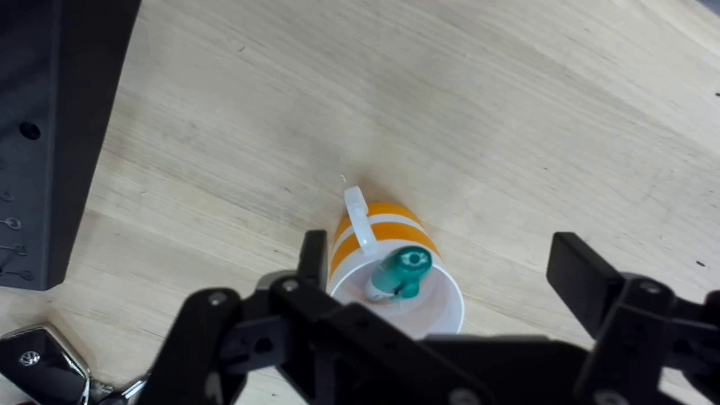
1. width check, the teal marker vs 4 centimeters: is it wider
No
